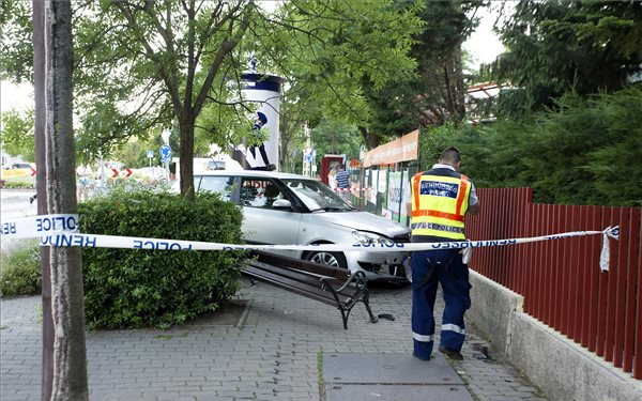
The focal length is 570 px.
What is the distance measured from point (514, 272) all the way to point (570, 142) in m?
1.41

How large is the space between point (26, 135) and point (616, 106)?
626cm

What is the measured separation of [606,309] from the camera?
3.99m

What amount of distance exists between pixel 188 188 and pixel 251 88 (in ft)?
19.1

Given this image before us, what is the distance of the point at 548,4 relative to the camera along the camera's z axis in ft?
24.3

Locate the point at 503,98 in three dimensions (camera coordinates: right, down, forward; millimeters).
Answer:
(2942, -1639, 9242)

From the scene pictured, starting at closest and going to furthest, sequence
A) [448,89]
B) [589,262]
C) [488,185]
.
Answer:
[589,262] → [488,185] → [448,89]

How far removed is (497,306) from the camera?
5.96 meters

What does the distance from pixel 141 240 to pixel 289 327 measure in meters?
2.71

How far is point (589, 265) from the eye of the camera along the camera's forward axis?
4.25m

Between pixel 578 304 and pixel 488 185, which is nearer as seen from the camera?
pixel 578 304

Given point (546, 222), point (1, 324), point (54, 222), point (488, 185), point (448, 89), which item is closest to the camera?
point (54, 222)

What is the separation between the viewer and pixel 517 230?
5828 mm

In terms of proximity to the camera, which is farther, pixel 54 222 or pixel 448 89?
pixel 448 89

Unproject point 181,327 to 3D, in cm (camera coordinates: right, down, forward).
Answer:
(-149, 136, 612)

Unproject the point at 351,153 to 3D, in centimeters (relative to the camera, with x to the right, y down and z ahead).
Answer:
(393, -607, 7394)

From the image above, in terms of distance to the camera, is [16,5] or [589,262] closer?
[589,262]

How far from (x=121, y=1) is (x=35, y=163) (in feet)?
11.4

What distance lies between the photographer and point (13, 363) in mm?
5051

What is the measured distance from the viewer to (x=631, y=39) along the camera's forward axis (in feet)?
18.1

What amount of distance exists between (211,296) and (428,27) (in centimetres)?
809

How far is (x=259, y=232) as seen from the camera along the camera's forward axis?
894cm

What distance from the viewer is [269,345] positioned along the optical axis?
5.66m
